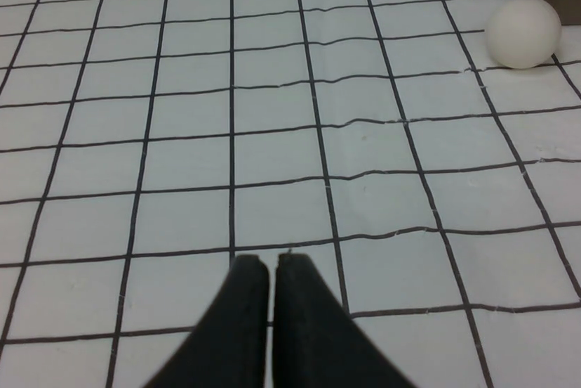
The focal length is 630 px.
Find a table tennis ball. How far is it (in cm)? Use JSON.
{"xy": [524, 21], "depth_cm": 35.6}
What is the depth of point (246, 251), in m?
0.289
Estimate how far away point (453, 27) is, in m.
0.409
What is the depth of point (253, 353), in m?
0.083
